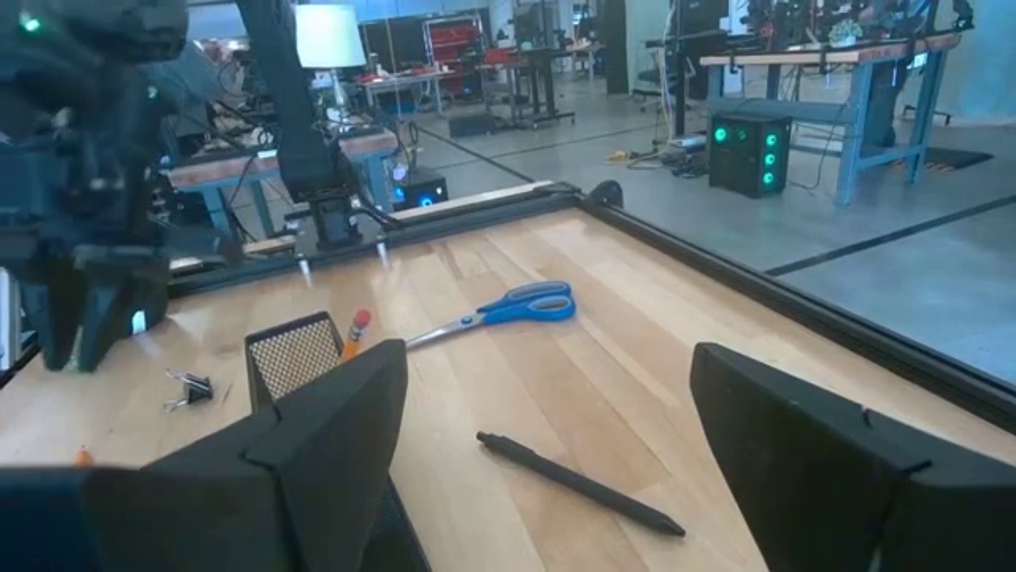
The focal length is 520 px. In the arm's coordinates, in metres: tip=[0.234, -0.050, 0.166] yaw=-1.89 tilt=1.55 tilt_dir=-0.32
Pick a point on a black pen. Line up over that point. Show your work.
Black pen: pixel (499, 444)
Going straight down, the gripper lands: below the picture
Offset right in the picture ≈ -0.040 m
Offset up in the picture ≈ 0.190 m
Picture right, in the arm's axes = (cos(yaw), sin(yaw)) = (cos(-1.89), sin(-1.89)) = (-0.314, -0.949)
Picture up, in the arm's axes = (-sin(yaw), cos(yaw)) = (0.949, -0.314)
Move = offset right · picture right + offset up · picture up = -0.040 · (-0.314, -0.949) + 0.190 · (0.949, -0.314) = (0.193, -0.022) m
Target = tip + move = (0.234, -0.050) + (0.193, -0.022) = (0.427, -0.072) m
Length of the move = √(0.193² + (-0.022)²) = 0.194 m
Lined up before moving (within 0.02 m)? 0.194 ≥ 0.02, so no
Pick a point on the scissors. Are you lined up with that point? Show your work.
Scissors: pixel (537, 302)
Going straight down, the gripper lands: below the picture
Offset right in the picture ≈ -0.003 m
Offset up in the picture ≈ 0.380 m
Picture right, in the arm's axes = (cos(yaw), sin(yaw)) = (cos(-1.89), sin(-1.89)) = (-0.314, -0.949)
Picture up, in the arm's axes = (-sin(yaw), cos(yaw)) = (0.949, -0.314)
Move = offset right · picture right + offset up · picture up = -0.003 · (-0.314, -0.949) + 0.380 · (0.949, -0.314) = (0.362, -0.116) m
Target = tip + move = (0.234, -0.050) + (0.362, -0.116) = (0.596, -0.166) m
Length of the move = √(0.362² + (-0.116)²) = 0.380 m
Lined up (within 0.02 m)? 0.380 ≥ 0.02, so no
